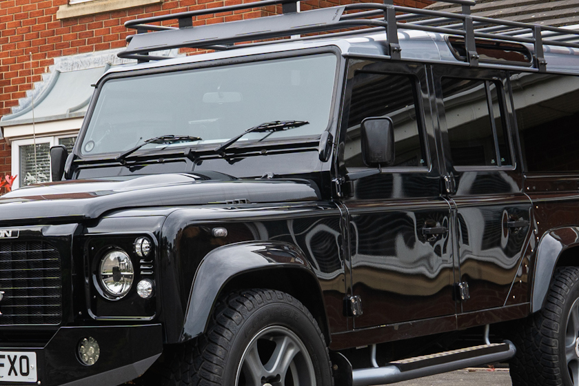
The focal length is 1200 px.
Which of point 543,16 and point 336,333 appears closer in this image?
point 336,333

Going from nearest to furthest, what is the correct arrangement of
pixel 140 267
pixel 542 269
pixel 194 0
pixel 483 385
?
pixel 140 267, pixel 542 269, pixel 483 385, pixel 194 0

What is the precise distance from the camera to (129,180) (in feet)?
18.7

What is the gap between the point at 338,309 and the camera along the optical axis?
5652mm

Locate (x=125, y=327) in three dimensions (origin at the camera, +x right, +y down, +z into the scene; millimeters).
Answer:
(-658, 541, 4807)

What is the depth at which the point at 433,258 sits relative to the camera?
631 cm

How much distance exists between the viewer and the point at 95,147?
6.57 metres

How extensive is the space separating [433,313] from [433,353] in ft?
1.27

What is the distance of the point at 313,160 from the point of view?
19.2 ft

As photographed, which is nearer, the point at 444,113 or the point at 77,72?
the point at 444,113

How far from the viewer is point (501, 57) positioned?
7.32m

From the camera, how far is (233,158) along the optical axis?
6.01 metres

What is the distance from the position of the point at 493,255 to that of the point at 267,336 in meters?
2.07

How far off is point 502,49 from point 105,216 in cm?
326

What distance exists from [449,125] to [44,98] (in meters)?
8.66

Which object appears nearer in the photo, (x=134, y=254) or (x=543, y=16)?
(x=134, y=254)

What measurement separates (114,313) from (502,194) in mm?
2909

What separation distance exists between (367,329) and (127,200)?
56.8 inches

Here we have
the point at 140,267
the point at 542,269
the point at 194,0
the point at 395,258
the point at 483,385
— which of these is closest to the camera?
the point at 140,267

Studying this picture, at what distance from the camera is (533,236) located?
23.4 feet

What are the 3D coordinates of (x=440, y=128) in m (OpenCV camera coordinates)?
(0.83, -0.35, 6.65)

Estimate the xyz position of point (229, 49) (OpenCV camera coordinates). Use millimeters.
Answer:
(-329, -779, 6580)

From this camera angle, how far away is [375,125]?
19.0 ft
